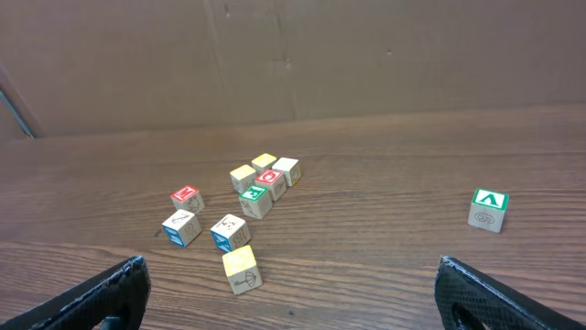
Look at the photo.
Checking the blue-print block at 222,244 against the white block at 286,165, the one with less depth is the blue-print block.
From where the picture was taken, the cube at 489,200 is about 30.3 centimetres away.
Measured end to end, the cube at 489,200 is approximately 4.0 centimetres.
